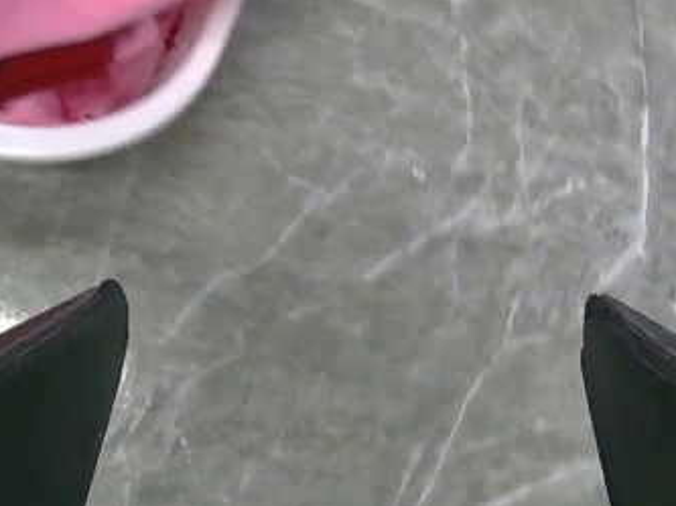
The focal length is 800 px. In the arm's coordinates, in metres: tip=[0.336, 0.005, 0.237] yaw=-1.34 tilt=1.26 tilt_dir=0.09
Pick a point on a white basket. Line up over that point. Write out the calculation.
White basket: pixel (197, 47)
Going straight down, the gripper lands at: (167, 416)
Gap right in the image ~ -0.016 m (measured in the arm's xy plane; from this camera angle, the point appears right of the landing spot)
Gap up in the image ~ 0.127 m
Image right, in the arm's axes = (cos(yaw), sin(yaw)) = (cos(-1.34), sin(-1.34)) = (0.229, -0.973)
Image up, in the arm's axes = (-sin(yaw), cos(yaw)) = (0.973, 0.229)
Move = gap right * image right + gap up * image up = -0.016 * (0.229, -0.973) + 0.127 * (0.973, 0.229) = (0.120, 0.045) m
New position = tip + move = (0.336, 0.005) + (0.120, 0.045) = (0.456, 0.050) m
Length of the move = sqrt(0.120**2 + 0.045**2) = 0.128 m
Lined up already (within 0.02 m)? 0.128 >= 0.02, so no
